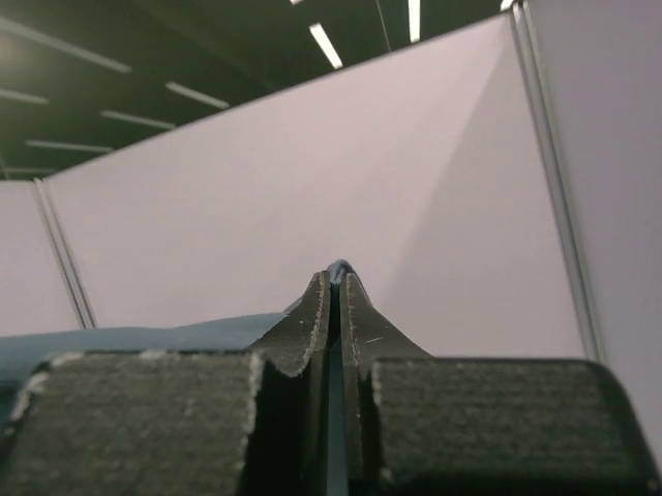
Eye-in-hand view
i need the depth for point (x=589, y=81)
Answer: approximately 73.6 cm
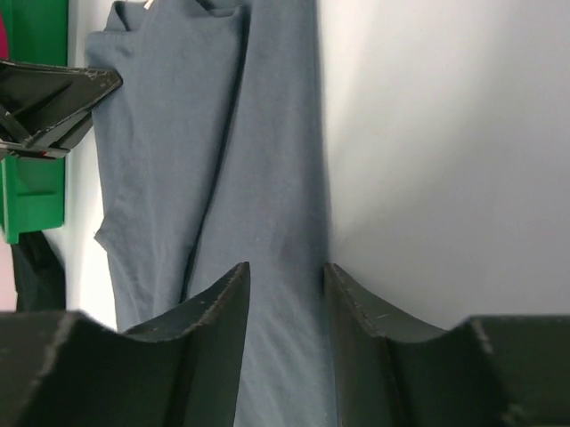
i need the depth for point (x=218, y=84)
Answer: approximately 17.8 cm
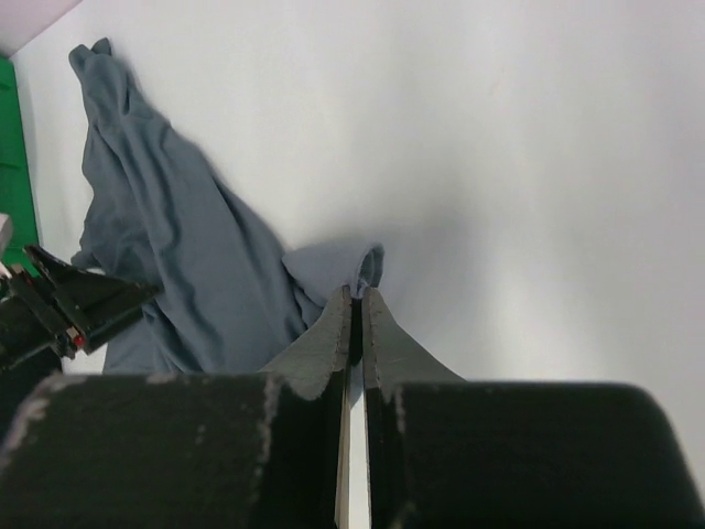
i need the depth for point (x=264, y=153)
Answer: approximately 43.0 cm
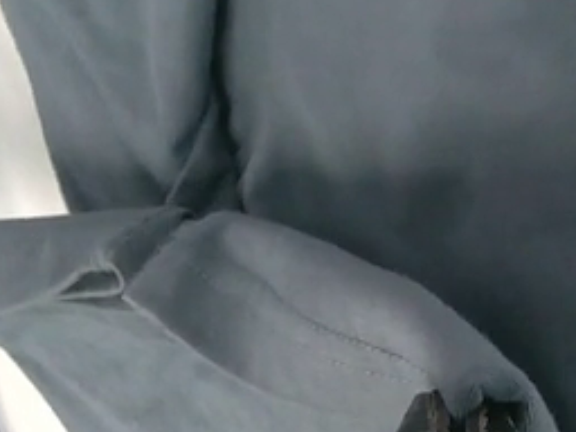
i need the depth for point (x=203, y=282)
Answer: approximately 23.5 cm
